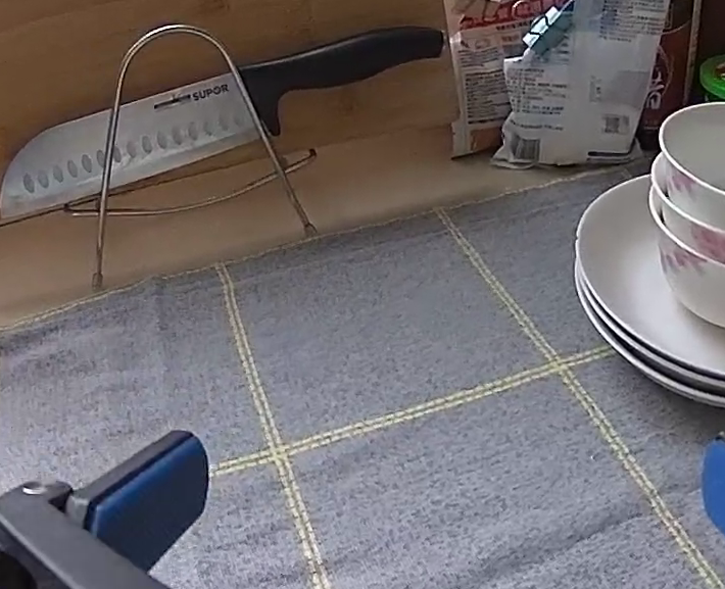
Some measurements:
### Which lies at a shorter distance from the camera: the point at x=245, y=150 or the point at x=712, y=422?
the point at x=712, y=422

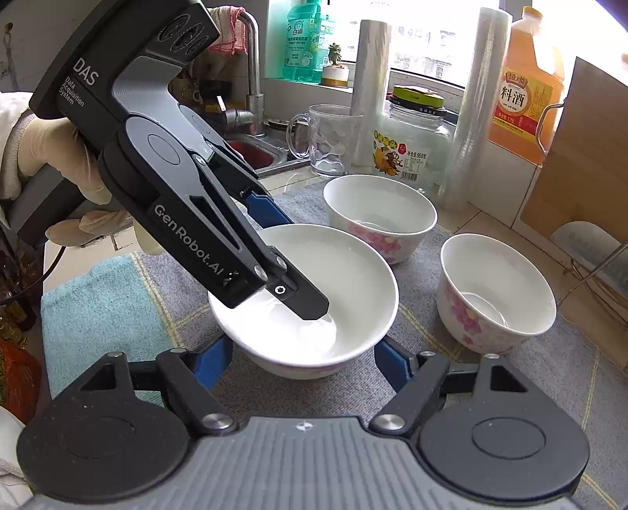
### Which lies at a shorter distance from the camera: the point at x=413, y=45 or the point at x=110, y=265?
the point at x=110, y=265

